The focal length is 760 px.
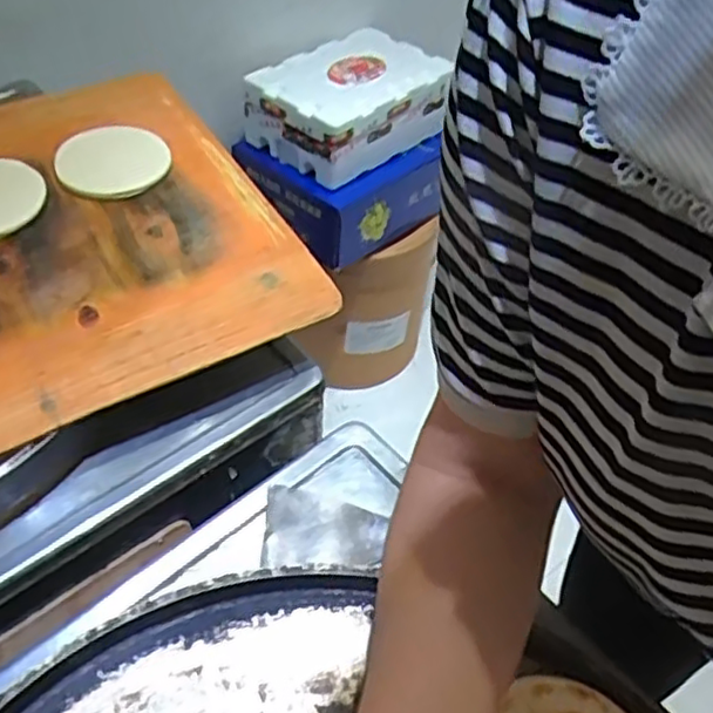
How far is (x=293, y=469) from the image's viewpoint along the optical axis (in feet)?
2.124

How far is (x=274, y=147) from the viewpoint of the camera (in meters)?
1.380

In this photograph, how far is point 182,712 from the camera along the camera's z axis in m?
0.491

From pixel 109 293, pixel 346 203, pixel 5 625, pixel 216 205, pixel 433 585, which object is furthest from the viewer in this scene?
pixel 346 203

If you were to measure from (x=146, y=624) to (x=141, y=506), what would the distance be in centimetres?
13.6

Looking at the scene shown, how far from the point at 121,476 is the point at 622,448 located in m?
0.466

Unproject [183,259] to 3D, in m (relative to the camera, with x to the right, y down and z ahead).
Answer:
(-0.163, -0.091, 0.720)

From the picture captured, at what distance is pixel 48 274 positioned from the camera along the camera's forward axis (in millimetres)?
708

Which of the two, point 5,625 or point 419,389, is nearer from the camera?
point 5,625

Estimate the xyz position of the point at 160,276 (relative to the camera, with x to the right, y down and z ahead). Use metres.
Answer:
(-0.181, -0.074, 0.701)

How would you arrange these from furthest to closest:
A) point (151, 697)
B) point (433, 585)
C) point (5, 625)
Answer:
point (5, 625) → point (151, 697) → point (433, 585)

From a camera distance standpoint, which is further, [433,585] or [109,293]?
[109,293]

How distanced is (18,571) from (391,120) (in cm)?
100.6

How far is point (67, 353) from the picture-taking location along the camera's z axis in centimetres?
64.9

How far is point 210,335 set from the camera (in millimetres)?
657

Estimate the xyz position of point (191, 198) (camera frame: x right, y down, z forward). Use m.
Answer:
(-0.170, -0.162, 0.785)

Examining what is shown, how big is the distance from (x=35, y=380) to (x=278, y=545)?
0.241 meters

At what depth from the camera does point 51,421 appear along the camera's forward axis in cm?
59.7

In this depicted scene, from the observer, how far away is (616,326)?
0.909 feet

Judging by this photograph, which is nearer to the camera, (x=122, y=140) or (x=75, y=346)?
(x=75, y=346)

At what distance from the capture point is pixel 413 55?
1.406 metres

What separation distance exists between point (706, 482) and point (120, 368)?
482 mm

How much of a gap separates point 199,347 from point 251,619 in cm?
23.1
